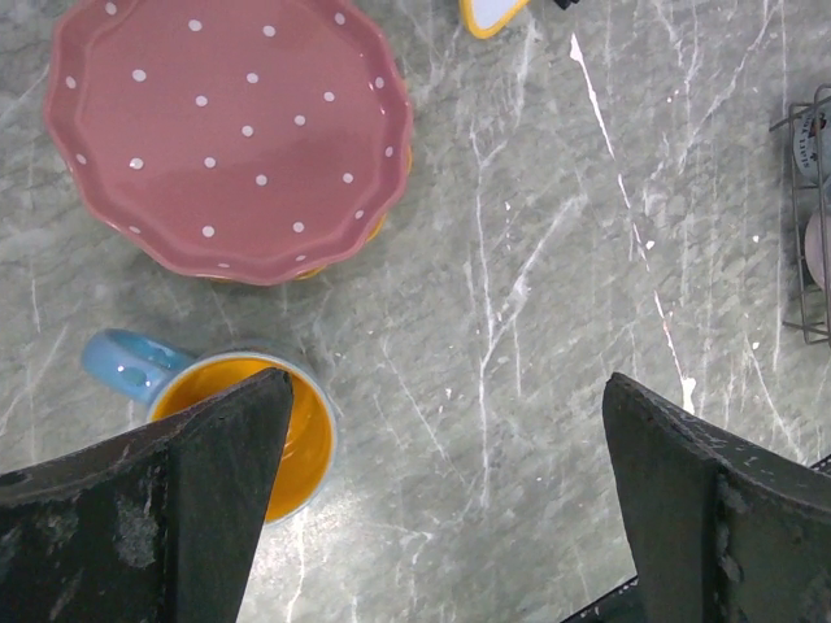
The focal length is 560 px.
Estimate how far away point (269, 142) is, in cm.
33.8
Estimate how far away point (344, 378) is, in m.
0.385
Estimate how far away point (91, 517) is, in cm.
7.1
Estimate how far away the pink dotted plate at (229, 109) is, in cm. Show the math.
Physical span ≈ 19.1 cm
Edges: (55, 142), (408, 142)
Apparent span = 408 − 55 = 353 px
Depth = focal length × physical span / apparent span = 560 × 19.1 / 353 = 30.3 cm
